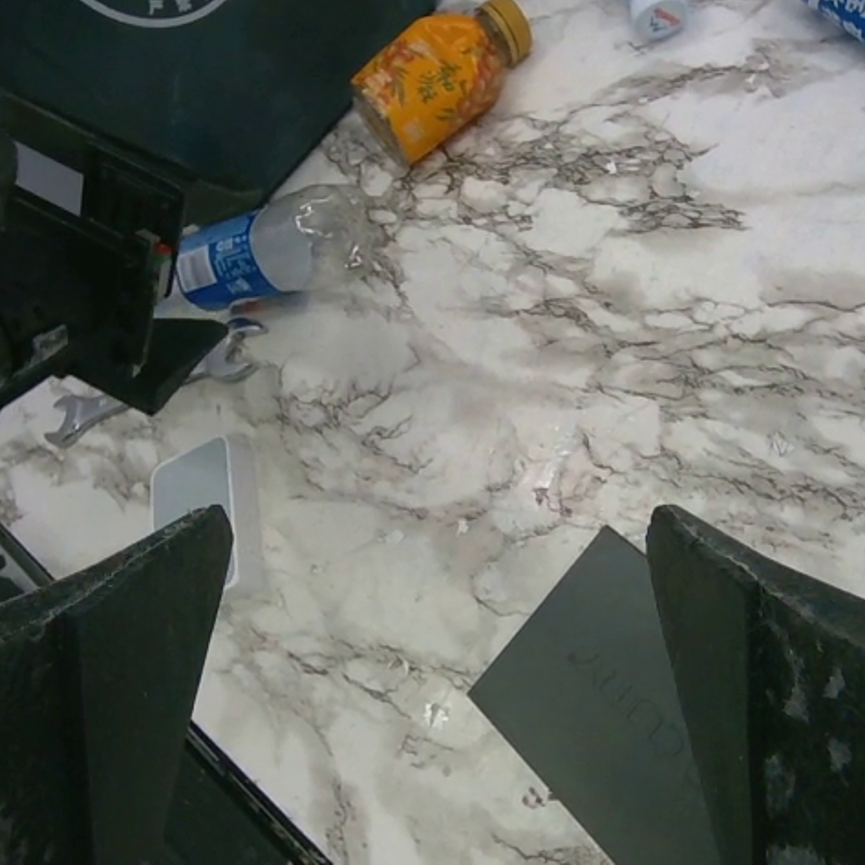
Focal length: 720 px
Operator: What translation, in centimeters, carries the fingertip point onto the bottle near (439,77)? Express it along the camera axes: x right, y down, z forward.
Robot: -0.8, -23.8, 29.2
